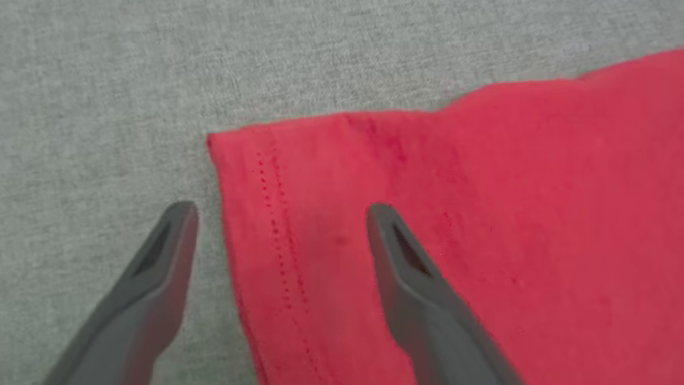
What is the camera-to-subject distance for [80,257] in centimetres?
11.8

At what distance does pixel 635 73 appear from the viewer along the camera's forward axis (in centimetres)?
15.1

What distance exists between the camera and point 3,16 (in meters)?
0.13

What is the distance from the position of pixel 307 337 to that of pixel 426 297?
56 mm

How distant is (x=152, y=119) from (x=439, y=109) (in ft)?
0.29

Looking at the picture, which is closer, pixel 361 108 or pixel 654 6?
pixel 361 108

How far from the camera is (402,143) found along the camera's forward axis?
0.14m

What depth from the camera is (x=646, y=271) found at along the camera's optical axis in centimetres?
13.9

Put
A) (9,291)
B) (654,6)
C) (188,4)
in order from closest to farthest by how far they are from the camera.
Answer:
(9,291), (188,4), (654,6)

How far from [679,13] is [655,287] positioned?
0.320ft

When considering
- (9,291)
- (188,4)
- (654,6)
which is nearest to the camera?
(9,291)

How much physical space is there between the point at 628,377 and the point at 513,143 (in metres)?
0.07

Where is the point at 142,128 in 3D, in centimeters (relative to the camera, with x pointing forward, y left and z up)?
(12.8, 6.1, 2.0)

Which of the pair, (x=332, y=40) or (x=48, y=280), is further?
(x=332, y=40)

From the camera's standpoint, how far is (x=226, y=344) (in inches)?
4.70

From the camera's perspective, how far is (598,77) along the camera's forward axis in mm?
149

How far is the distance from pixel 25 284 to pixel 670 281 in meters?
0.19

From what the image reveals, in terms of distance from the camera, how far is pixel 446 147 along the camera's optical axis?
0.14 m

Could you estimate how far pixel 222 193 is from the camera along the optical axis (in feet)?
0.42

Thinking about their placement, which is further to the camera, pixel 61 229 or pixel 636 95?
pixel 636 95

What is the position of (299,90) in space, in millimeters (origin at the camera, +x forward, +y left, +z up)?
(137, 13, 32)

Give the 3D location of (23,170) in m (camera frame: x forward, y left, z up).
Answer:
(0.121, 0.094, 0.006)

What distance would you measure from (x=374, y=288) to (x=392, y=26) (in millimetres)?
84
